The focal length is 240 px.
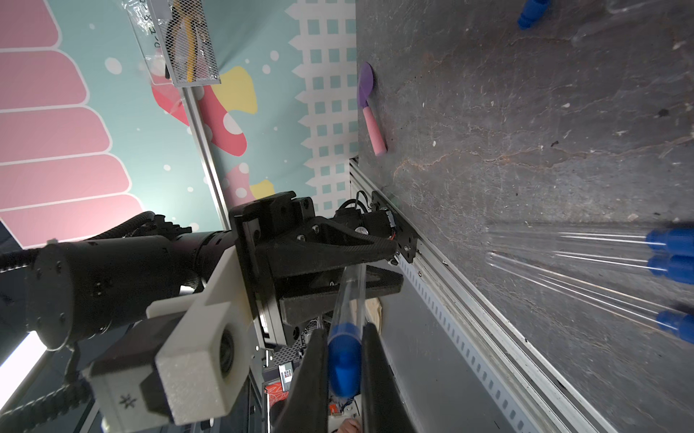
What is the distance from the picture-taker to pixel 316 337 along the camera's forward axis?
8.8 centimetres

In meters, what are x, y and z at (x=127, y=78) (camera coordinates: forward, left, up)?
(0.559, 0.495, 0.283)

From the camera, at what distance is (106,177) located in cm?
63.0

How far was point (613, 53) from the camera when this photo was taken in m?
0.164

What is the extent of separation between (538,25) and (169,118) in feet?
2.394

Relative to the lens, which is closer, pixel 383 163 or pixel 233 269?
pixel 233 269

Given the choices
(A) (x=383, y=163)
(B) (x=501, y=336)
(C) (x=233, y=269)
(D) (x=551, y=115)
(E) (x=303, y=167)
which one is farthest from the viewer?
(E) (x=303, y=167)

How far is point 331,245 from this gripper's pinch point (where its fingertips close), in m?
0.072

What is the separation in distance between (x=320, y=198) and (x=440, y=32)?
0.580 metres

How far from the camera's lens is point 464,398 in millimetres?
402

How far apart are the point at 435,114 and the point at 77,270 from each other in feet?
1.283

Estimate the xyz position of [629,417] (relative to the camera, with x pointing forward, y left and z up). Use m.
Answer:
(0.191, -0.225, -0.152)

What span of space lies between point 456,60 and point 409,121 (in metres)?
0.129

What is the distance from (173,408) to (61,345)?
104mm

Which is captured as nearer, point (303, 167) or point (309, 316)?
point (309, 316)

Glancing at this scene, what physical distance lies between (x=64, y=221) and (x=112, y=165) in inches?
7.92

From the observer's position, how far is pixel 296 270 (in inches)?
6.33

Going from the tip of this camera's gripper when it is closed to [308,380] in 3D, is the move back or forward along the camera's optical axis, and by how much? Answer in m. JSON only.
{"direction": "back", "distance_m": 0.024}

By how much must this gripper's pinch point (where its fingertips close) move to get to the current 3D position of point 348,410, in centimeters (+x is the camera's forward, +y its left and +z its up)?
(85.2, -2.5, -68.1)

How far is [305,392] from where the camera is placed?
0.222 feet

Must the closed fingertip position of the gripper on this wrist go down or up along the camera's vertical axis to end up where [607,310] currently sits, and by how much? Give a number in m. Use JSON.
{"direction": "down", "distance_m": 0.024}

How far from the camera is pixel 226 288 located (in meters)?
0.140

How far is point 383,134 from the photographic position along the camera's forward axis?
1.727 feet

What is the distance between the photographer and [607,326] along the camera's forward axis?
0.636 feet

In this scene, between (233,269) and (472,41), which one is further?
(472,41)

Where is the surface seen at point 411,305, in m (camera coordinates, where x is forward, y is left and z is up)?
(0.534, -0.153, -0.195)

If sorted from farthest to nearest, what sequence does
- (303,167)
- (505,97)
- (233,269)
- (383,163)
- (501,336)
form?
1. (303,167)
2. (383,163)
3. (501,336)
4. (505,97)
5. (233,269)
